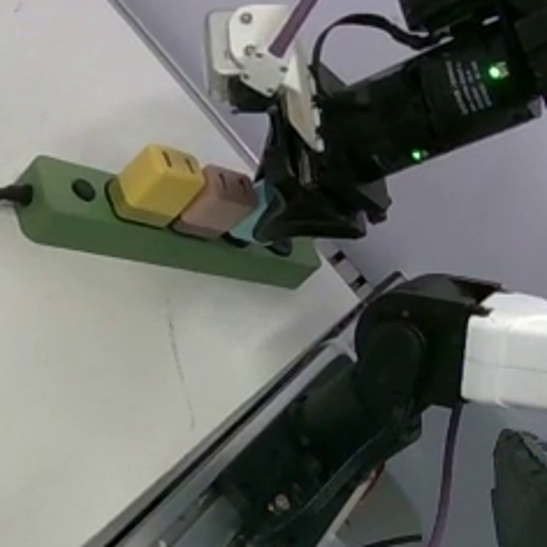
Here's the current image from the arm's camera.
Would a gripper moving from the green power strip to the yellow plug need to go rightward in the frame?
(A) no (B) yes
B
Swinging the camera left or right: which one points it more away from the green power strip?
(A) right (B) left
A
